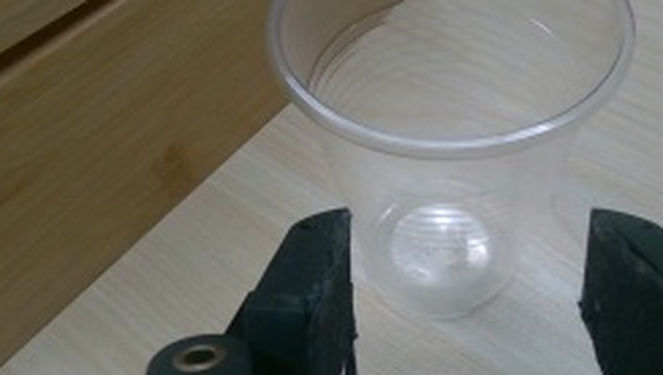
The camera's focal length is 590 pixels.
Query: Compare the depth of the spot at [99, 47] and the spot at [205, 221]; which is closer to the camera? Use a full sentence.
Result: Measured from the camera, the closer of the spot at [99, 47] and the spot at [205, 221] is the spot at [99, 47].
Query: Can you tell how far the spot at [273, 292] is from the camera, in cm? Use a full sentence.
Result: In camera coordinates, the spot at [273, 292] has a depth of 7.5 centimetres.
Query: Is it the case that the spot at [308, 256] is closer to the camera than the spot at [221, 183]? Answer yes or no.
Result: yes
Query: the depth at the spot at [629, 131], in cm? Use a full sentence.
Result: The range from the camera to the spot at [629, 131] is 20.7 centimetres.
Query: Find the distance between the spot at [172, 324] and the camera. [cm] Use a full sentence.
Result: Measured from the camera, the spot at [172, 324] is 18.8 centimetres away.
